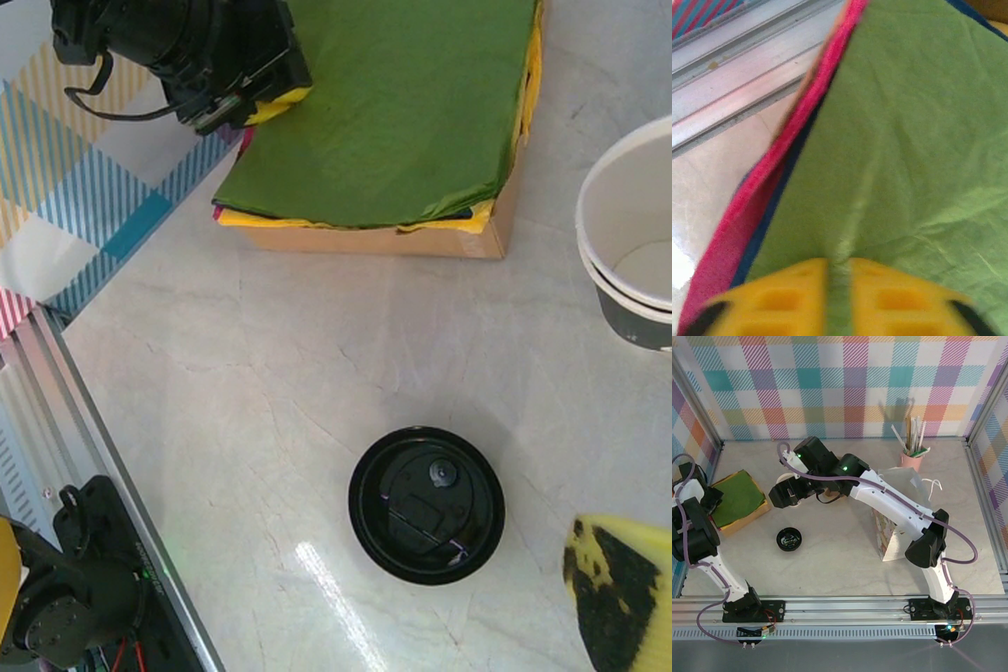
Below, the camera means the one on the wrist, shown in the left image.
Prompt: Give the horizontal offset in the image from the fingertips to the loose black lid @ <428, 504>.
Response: Around 8.9 cm right.

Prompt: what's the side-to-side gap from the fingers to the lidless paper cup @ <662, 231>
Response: Around 20.9 cm right.

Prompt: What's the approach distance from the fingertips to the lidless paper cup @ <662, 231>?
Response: Something like 22.9 cm.

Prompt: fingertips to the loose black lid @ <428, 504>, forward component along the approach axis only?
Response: Around 19.1 cm to go.

